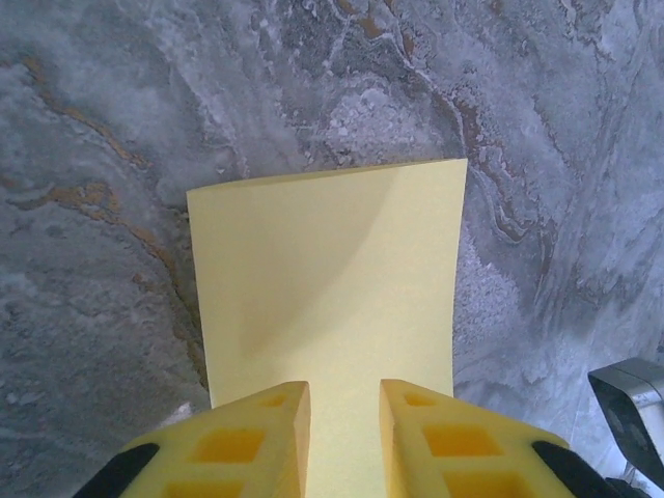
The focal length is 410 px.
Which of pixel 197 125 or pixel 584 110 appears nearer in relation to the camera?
pixel 197 125

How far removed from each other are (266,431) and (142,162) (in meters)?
0.05

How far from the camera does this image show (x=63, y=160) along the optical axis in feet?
0.23

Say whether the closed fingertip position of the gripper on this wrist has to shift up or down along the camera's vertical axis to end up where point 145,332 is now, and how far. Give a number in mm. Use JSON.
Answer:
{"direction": "up", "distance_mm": 18}

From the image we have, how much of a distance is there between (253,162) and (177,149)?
0.02 meters

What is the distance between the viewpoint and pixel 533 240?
0.647 ft

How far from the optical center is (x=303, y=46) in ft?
0.31

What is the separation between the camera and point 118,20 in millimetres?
70

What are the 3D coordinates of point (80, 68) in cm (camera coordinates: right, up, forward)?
(-4.3, 3.0, 6.7)

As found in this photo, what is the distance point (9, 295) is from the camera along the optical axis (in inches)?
2.66

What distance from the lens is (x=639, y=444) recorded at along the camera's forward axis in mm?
167

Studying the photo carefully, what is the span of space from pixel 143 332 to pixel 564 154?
20.2 centimetres

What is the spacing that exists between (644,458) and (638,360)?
4.0 centimetres

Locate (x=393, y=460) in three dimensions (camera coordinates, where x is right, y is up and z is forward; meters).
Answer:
(0.010, -0.037, 0.071)

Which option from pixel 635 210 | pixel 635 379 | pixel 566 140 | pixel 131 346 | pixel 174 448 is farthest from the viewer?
pixel 635 210

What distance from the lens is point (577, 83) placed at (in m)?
0.19

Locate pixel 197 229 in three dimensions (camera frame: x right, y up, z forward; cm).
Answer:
(-2.8, 0.4, 8.2)

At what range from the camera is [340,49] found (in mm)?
101

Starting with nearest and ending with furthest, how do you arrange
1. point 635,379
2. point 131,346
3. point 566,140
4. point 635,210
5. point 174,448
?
point 174,448
point 131,346
point 635,379
point 566,140
point 635,210

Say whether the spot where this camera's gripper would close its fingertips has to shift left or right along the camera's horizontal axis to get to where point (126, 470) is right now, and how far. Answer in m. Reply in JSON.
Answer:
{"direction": "left", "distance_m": 0.031}

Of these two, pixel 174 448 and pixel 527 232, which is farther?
pixel 527 232

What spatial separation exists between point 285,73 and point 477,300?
0.408ft

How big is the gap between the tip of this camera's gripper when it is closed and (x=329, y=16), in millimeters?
91

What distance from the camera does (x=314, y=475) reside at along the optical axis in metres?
0.12

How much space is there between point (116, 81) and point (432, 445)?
0.08 meters

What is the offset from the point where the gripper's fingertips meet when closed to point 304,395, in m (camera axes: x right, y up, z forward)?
(-0.008, 0.005, -0.010)

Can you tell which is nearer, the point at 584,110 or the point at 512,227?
the point at 512,227
